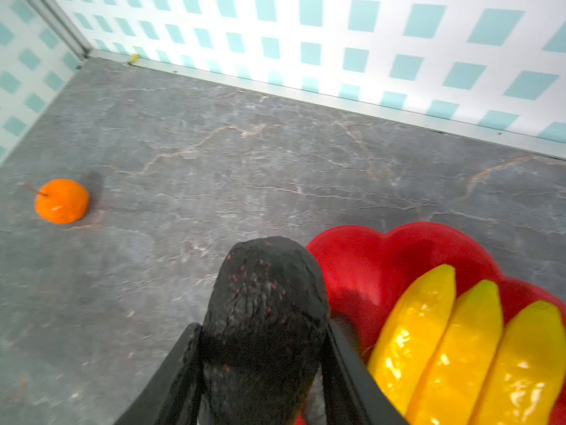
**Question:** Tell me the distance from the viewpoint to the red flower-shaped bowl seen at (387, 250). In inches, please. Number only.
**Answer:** 9.0

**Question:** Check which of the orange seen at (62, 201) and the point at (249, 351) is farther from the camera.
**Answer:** orange seen at (62, 201)

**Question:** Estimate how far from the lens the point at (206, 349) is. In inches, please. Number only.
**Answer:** 3.1

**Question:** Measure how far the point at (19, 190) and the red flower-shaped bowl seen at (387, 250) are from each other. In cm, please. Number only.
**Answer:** 55.4

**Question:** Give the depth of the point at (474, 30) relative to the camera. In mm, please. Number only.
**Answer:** 249

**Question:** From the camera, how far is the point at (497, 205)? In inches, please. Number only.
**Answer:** 10.7

